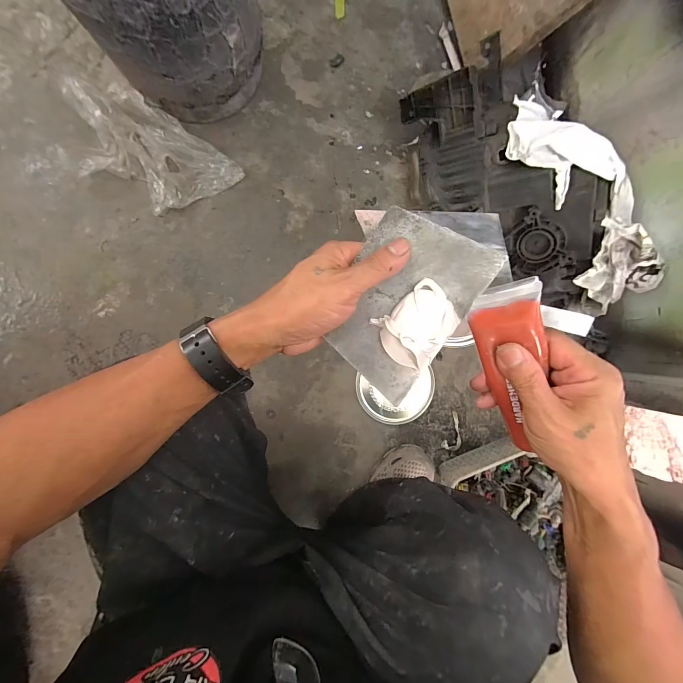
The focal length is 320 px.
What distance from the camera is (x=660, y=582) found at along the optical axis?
0.768 ft

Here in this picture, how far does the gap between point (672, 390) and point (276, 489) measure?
678mm

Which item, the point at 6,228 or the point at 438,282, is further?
the point at 6,228

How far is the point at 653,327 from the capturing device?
56.7 cm

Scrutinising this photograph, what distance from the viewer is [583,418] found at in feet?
0.730

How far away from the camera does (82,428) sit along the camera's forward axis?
0.640ft

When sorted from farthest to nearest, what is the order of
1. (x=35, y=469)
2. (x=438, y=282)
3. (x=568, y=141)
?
(x=568, y=141)
(x=438, y=282)
(x=35, y=469)

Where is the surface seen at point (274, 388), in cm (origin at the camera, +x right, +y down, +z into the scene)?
(-13.1, 9.2, 62.3)

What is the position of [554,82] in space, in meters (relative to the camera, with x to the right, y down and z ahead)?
(0.439, -0.533, 0.662)

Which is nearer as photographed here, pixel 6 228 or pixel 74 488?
pixel 74 488

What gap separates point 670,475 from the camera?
2.483ft

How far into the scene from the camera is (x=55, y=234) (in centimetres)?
60.1

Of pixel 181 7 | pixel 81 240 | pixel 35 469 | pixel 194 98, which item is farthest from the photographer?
pixel 81 240

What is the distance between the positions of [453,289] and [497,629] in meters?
0.234

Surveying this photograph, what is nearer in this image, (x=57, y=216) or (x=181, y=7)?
(x=181, y=7)

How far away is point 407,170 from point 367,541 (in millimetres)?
631

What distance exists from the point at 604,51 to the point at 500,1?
19.8cm

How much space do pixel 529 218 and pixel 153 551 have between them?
66.0 cm

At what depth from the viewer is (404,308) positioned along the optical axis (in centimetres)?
24.5

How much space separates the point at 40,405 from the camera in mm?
187

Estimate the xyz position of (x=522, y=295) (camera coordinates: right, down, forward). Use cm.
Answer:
(12.6, -3.2, 22.4)

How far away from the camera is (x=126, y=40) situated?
1.396ft

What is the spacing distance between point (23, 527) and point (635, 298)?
0.852 m
